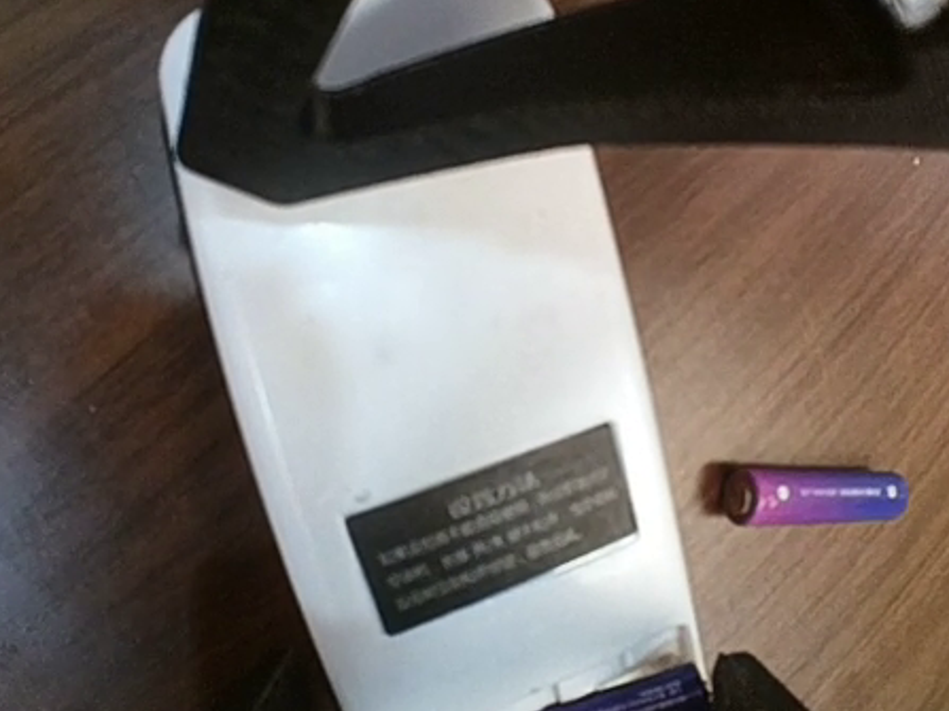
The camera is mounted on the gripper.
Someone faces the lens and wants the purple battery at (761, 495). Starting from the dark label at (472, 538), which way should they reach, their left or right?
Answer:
left
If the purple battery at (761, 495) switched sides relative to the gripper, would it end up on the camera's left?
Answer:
yes
